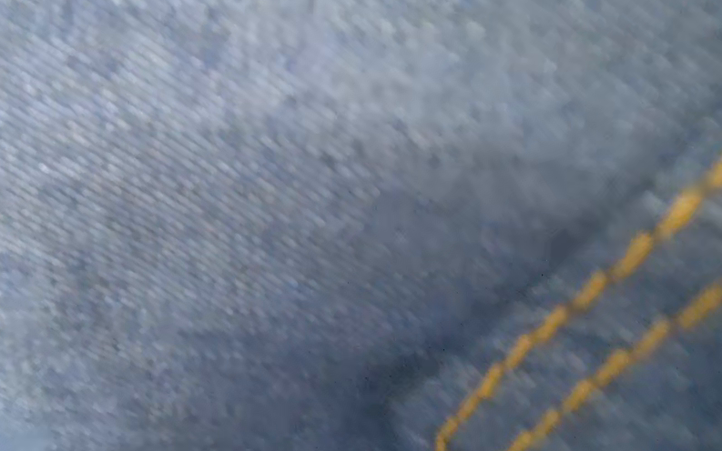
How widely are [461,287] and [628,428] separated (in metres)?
0.025

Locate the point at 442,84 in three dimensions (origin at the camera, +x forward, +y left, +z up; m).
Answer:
(0.070, -0.007, 0.013)

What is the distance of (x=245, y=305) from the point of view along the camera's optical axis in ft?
0.262

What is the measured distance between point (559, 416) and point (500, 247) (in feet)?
0.072

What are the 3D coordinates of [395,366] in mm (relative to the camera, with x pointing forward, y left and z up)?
(86, -4, -18)

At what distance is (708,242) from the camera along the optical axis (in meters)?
0.073

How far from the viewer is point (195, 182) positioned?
0.240 ft

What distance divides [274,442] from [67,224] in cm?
4.3

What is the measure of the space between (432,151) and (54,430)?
6.7 cm

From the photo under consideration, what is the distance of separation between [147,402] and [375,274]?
3.8 centimetres

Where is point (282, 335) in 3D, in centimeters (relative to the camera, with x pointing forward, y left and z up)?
(8.2, 1.1, -1.4)

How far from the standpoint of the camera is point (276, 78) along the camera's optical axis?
7.0cm

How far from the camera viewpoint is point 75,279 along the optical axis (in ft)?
0.251

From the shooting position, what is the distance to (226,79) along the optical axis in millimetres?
70

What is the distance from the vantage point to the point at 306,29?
0.069 m

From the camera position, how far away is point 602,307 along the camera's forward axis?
0.255 ft

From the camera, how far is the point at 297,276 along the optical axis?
0.079 m
